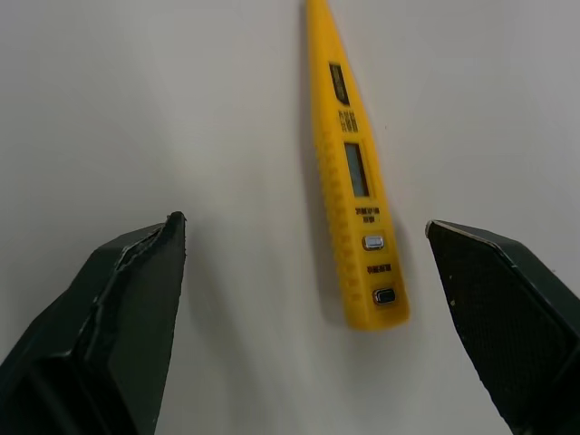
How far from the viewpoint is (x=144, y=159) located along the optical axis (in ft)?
0.335

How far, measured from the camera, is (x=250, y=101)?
0.110m

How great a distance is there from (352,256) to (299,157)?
0.114ft

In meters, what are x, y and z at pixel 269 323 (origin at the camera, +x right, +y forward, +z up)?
(-0.006, 0.100, -0.030)

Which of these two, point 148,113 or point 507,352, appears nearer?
point 507,352

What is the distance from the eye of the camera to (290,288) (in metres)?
0.104

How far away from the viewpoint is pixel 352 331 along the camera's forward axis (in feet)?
0.352

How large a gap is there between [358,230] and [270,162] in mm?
33

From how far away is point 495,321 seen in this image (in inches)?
2.77

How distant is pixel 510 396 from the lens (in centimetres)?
6.8

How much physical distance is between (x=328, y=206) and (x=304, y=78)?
0.137 ft

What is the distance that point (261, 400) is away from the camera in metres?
0.097

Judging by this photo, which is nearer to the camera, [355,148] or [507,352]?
[507,352]

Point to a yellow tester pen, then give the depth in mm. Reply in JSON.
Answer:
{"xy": [351, 181], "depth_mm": 102}

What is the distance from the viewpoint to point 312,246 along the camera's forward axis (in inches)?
4.21

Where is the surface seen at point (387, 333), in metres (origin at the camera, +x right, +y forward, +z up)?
(0.030, 0.109, -0.036)

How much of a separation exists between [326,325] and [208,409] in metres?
0.039
